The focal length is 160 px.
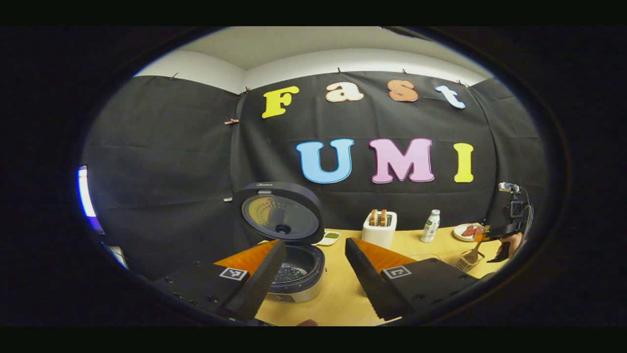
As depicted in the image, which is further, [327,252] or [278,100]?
[278,100]

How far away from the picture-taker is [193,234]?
743 millimetres

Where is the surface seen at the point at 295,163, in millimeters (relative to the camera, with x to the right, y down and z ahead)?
(-109, -110, 960)

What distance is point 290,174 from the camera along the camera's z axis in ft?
3.225

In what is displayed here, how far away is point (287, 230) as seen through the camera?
41.2 cm

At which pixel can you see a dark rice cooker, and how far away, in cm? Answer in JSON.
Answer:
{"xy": [294, 269], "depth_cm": 40.3}

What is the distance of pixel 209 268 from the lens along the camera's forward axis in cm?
6.7

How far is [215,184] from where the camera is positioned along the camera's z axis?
94.3 centimetres

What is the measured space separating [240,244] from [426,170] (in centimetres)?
144.7

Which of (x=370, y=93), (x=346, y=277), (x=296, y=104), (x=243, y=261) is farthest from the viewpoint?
(x=296, y=104)

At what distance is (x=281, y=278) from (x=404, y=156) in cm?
83.9

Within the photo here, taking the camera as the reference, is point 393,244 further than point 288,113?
No

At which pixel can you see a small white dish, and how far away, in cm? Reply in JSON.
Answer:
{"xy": [329, 238], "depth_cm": 69.7}

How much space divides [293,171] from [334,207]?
1.165 feet

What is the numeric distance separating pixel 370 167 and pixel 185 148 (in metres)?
1.126

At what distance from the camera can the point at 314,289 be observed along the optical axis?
0.277 meters

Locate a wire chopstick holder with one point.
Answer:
[468,259]

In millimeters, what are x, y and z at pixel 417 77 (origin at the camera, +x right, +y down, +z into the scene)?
(654, -723, 609)

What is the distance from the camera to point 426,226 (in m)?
0.496

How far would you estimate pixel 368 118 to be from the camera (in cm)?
78.0
